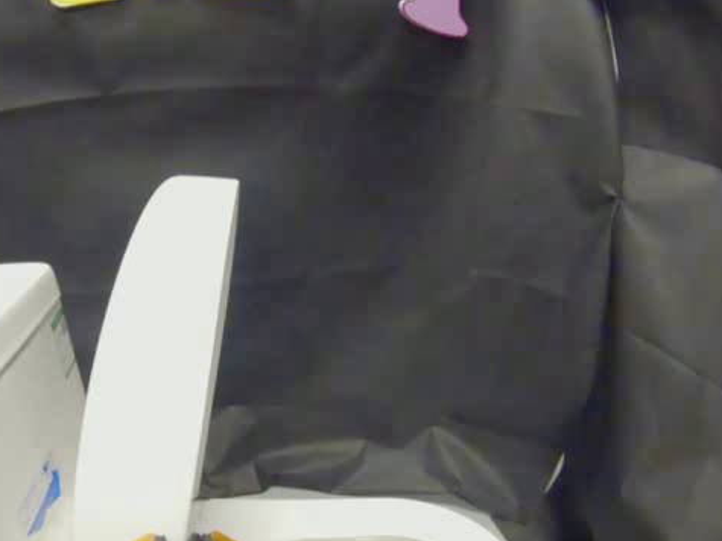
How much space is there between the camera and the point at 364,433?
3.626 ft

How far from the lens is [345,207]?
0.906m

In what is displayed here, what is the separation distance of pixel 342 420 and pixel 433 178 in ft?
2.085

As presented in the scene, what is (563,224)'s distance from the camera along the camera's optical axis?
3.184ft

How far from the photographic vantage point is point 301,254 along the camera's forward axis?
3.022ft

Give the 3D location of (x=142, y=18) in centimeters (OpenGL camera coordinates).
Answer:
(-30.5, 50.4, -66.0)

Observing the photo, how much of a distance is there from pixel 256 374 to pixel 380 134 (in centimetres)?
60.7

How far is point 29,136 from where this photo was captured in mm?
680

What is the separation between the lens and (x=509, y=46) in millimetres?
839

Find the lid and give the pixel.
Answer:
[158, 370]

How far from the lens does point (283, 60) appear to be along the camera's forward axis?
76.3 centimetres

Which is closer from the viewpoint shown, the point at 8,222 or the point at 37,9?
the point at 37,9

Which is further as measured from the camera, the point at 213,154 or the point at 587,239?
the point at 587,239

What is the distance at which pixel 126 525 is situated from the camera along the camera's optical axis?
0.112 m

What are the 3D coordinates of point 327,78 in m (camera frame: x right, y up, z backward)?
(-0.029, 0.385, -0.799)

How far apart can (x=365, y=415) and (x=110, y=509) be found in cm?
102.4

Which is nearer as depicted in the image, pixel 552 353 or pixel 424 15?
pixel 424 15

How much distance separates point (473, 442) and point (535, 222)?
62.5cm
